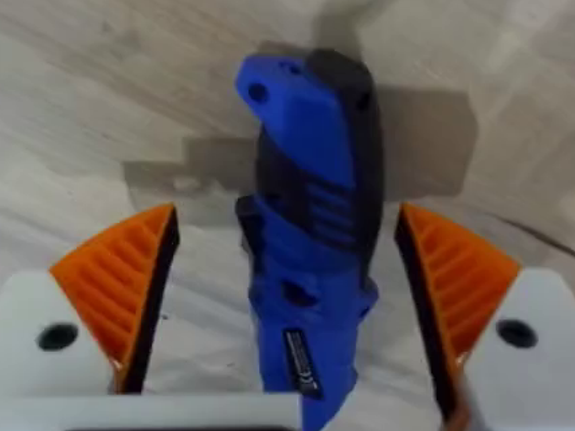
Looking at this photo, is the surface at [14, 126] or the surface at [320, 96] farther from where the picture was taken? the surface at [14, 126]
how far away is the surface at [313, 333] from the surface at [438, 161]
Give it in inches. approximately 3.6 inches
Quick one: how much further out is the surface at [378, 340] than the surface at [438, 161]? Give it in inches. approximately 2.9 inches
From where this photo was taken, how far away is the surface at [274, 61]? Give it in inches. approximately 7.0 inches
Order the surface at [313, 333] and the surface at [81, 428] by distance to the camera: which is closest? the surface at [81, 428]
Can you measure the surface at [378, 340] to the surface at [81, 428]? Give it in inches. approximately 7.6 inches
